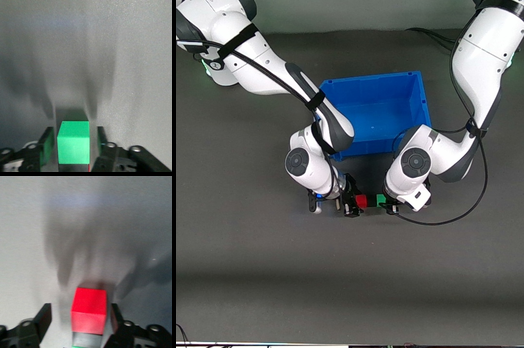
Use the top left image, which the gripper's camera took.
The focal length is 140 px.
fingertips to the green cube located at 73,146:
2.9 cm
